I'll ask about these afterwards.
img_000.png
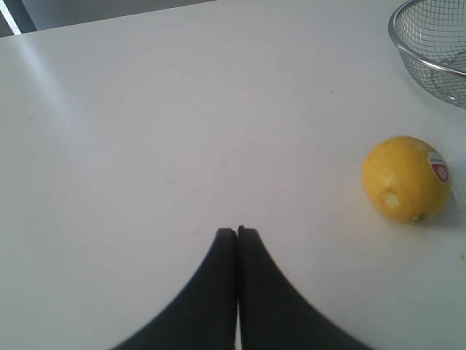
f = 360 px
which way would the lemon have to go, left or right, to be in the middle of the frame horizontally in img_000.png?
Left.
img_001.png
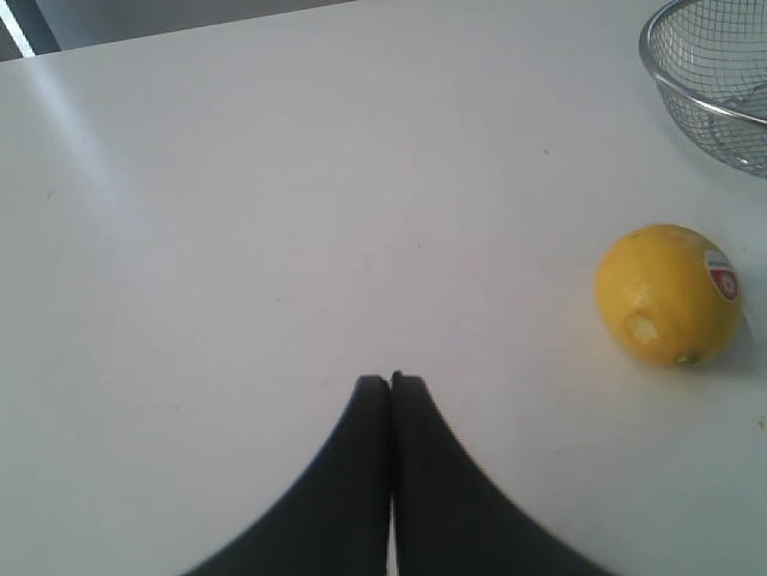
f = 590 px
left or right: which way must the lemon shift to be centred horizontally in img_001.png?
Left.
